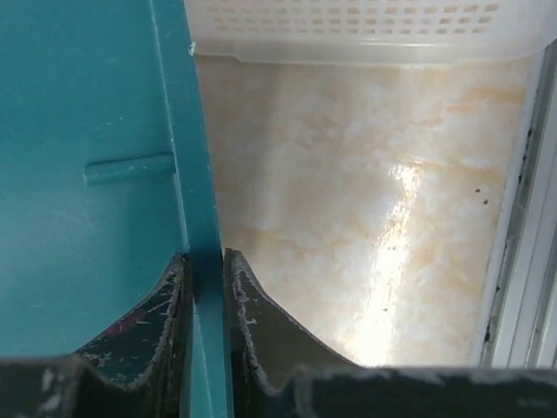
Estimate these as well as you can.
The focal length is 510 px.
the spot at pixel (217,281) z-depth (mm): 134
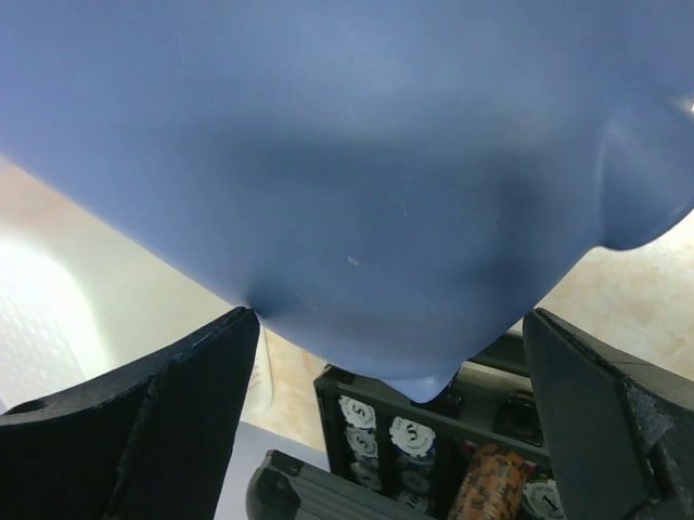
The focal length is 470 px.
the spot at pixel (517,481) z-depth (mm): 309
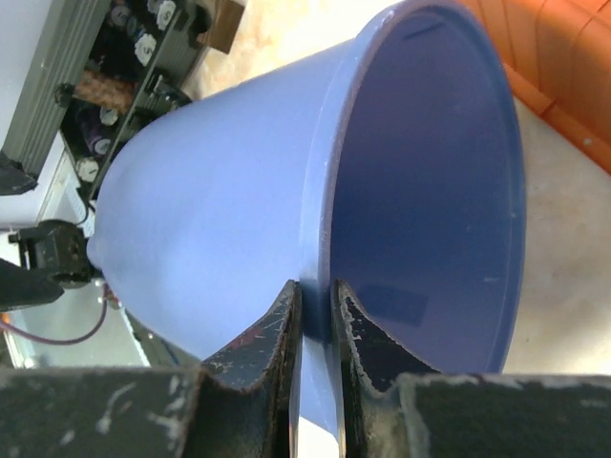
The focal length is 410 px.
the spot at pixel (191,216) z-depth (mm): 191
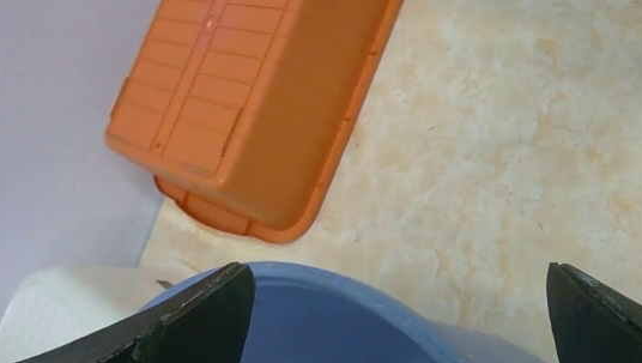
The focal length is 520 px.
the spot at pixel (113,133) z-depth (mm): 611
